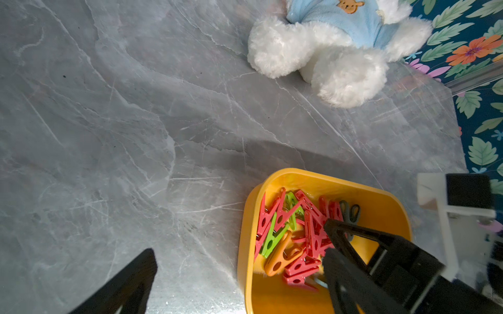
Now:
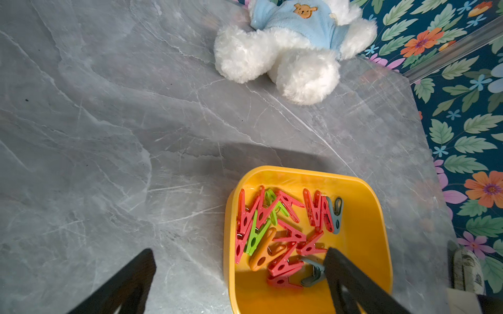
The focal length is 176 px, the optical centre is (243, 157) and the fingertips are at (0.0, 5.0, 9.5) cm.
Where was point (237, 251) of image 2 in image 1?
[254, 250]
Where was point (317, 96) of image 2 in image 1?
[357, 99]
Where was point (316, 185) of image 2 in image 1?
[341, 194]
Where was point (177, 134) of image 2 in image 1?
[202, 125]
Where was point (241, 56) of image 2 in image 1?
[277, 50]
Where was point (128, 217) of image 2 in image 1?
[149, 202]
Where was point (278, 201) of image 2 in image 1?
[299, 206]
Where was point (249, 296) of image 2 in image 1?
[261, 300]
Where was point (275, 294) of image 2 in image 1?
[288, 300]
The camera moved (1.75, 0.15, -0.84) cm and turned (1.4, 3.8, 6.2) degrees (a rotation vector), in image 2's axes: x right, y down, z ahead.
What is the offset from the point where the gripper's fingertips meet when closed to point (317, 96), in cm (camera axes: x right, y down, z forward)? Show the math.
Match in image 1: (357, 99)
Lens distortion: small
Without the rotation = (357, 99) rotated by (-1.4, -3.8, -6.2) degrees = (334, 95)
Disparity in x = 334 − 317 = 17 px
Pixels from centre = 334 − 243 = 91 px
Depth = (focal length × move right − pixels from centre × move ahead) ÷ disparity = (176 × 1.75 − 91 × (-0.84)) ÷ 17 = (308 − (-76.44)) ÷ 17 = 384.44 ÷ 17 = 22.6 cm
Right of the camera ≈ 9.6 cm
Down from the camera ≈ -7.5 cm
Offset = (right, down, depth) − fingertips = (9.6, -7.5, 22.6) − (0.0, 5.0, 9.5) = (9.6, -12.5, 13.1) cm
Between the fingers? no
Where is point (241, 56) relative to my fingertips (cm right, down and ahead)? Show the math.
Match in image 1: (277, 50)
Lens distortion: small, but non-square pixels can throw off triangulation
Estimated depth ≈ 24.2 cm
Right of the camera ≈ -0.3 cm
Down from the camera ≈ -13.1 cm
Offset = (right, down, depth) − fingertips = (-0.3, -13.1, 24.2) − (0.0, 5.0, 9.5) = (-0.3, -18.1, 14.7) cm
Between the fingers? no
